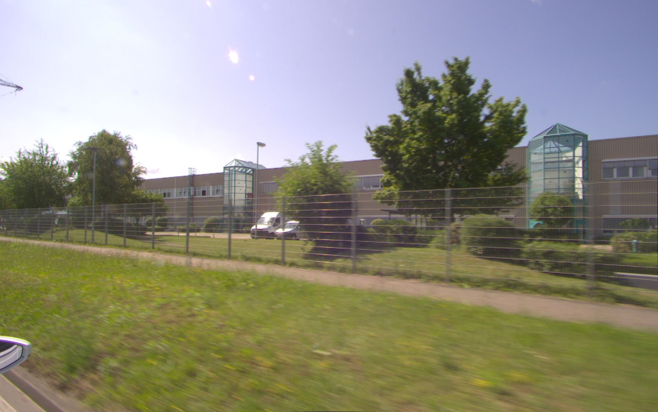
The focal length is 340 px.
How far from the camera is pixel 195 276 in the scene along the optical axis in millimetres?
7809

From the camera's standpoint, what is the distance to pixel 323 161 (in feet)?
39.8

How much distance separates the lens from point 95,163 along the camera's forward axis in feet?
91.3

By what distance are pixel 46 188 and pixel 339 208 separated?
30.4 m

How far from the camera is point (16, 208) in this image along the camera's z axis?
29.5m

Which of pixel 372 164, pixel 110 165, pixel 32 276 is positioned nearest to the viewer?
pixel 32 276

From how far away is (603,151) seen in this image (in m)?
34.4

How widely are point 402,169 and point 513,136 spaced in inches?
204

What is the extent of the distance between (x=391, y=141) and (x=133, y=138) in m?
25.9

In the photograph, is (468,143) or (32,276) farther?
(468,143)

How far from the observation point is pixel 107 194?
2791 centimetres

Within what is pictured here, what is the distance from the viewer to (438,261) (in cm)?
904

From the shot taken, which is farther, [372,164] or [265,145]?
[372,164]

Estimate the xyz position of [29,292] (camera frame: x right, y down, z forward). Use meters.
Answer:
(-4.78, 1.22, 5.37)

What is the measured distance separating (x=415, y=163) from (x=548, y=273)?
863cm

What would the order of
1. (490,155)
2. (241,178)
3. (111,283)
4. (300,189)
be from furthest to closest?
(241,178) > (490,155) > (300,189) > (111,283)

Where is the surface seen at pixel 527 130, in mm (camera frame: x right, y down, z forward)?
(9062, -3586, 15390)

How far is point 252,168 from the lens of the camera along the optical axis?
56.5 metres

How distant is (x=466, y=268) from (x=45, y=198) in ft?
116

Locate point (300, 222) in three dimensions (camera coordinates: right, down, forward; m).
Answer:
(-1.05, 0.37, 12.04)

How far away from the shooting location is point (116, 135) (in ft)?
95.4

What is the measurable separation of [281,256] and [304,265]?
2.03 metres

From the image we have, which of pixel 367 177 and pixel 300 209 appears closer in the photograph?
pixel 300 209
